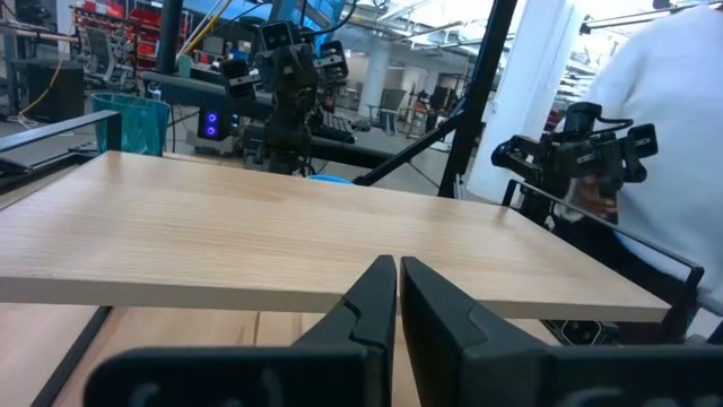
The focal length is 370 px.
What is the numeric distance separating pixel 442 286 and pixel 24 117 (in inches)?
180.00

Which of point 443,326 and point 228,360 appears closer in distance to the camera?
point 228,360

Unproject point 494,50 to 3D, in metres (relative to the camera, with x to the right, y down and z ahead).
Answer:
(0.251, -0.303, 0.705)

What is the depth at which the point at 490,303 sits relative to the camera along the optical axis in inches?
8.43

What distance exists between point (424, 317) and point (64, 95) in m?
4.575

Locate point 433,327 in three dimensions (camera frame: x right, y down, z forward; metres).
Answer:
(0.013, 0.023, 0.070)

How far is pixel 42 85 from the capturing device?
3339 mm

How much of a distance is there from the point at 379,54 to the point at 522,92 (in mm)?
1398

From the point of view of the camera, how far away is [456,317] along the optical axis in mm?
68

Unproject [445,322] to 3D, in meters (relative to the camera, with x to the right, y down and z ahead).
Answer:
(0.015, 0.021, 0.066)

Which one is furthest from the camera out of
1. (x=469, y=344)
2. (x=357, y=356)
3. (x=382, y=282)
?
(x=382, y=282)

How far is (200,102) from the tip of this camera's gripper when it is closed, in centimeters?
106.5

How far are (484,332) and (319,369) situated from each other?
0.037 m

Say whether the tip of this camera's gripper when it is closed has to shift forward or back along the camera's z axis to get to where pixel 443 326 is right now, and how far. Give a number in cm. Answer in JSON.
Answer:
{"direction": "back", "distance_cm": 4.4}

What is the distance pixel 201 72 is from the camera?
1.092 meters

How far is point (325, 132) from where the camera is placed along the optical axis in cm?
107.9

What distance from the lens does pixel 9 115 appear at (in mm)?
3237

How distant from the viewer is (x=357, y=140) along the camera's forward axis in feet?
3.771

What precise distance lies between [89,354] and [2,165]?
0.406 meters

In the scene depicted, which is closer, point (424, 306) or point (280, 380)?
point (280, 380)

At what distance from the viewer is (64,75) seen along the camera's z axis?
11.248 ft

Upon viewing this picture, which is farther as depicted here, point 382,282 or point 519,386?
point 382,282

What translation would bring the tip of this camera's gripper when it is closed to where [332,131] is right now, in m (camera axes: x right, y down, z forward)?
(-0.105, -0.242, 0.979)

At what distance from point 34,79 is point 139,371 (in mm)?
4556

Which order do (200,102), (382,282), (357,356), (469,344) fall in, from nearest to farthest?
1. (357,356)
2. (469,344)
3. (382,282)
4. (200,102)

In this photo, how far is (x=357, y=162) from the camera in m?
1.050
